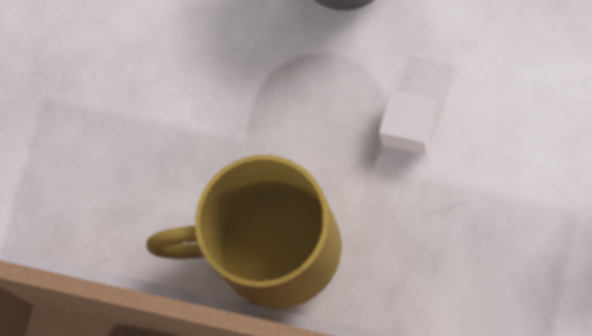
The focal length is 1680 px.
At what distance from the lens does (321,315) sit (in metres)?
1.055

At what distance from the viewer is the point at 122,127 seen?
1.101m

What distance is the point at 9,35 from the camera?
112.6 cm

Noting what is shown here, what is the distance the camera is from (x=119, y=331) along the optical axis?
106.5 cm

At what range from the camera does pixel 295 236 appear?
1.065 meters

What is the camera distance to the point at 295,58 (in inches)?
43.23

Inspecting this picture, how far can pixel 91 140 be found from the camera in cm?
110.1

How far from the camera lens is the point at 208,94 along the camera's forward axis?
43.28 inches

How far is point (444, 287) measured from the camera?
1.050m

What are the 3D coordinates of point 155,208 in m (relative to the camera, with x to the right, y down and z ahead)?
(-0.091, 0.026, 1.085)
